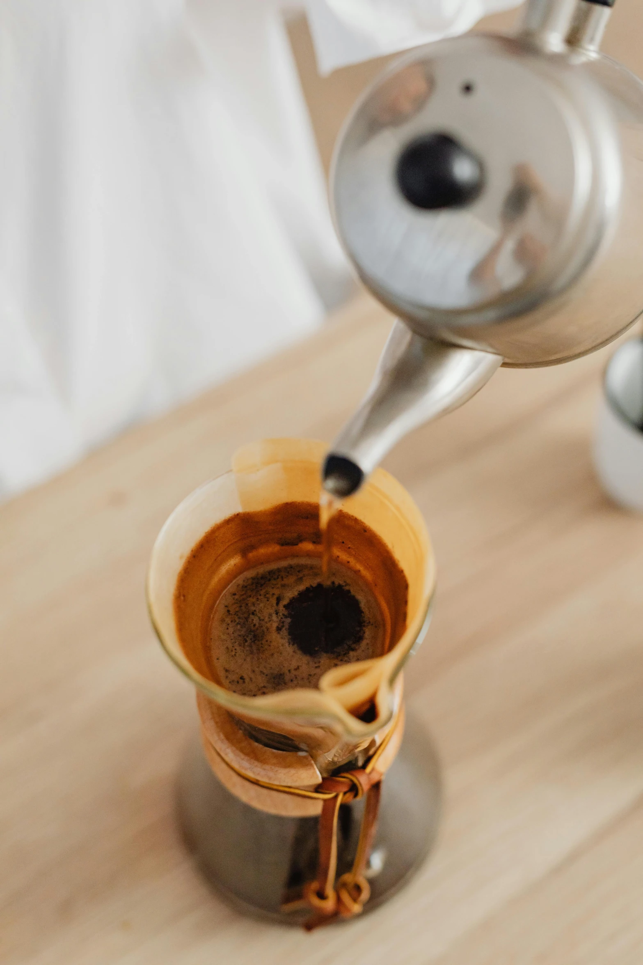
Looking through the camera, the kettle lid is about 431 mm away.
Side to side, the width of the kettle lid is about 108 mm.
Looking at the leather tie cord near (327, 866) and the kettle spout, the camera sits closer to the kettle spout.
